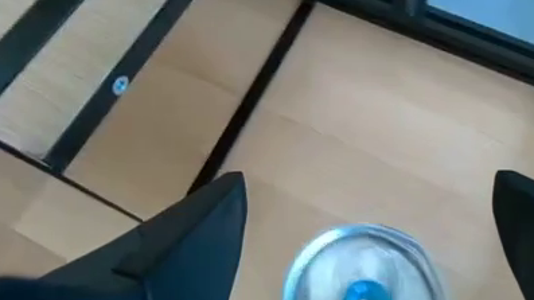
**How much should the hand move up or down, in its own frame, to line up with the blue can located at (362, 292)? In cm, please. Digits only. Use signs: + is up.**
-4.4

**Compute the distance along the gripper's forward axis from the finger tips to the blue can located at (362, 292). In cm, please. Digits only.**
1.5

